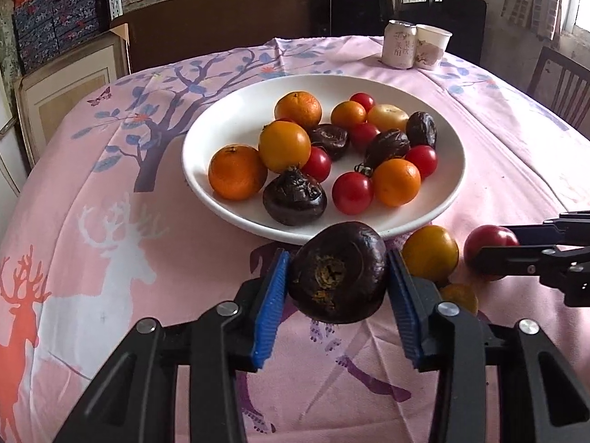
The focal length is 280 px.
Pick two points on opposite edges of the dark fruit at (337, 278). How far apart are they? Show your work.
True span ≈ 4.3 cm
Endpoints: (335, 324), (340, 222)
Span in pixels = √((340 - 335)² + (324 - 222)²) = 102 px
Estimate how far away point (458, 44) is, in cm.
128.6
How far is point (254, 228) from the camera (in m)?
0.15
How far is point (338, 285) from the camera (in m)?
0.10
